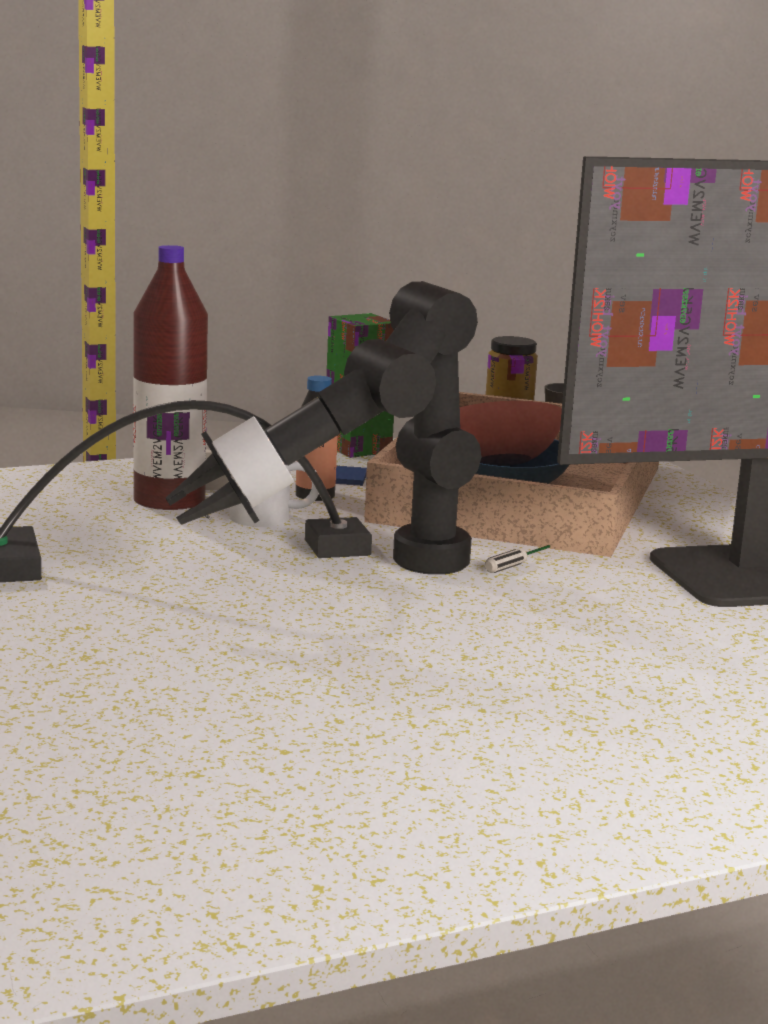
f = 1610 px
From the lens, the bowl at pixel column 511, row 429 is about 2.01 m away.
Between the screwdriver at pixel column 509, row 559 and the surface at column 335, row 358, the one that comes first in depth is the screwdriver at pixel column 509, row 559.
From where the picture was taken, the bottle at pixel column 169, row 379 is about 1.89 m away.
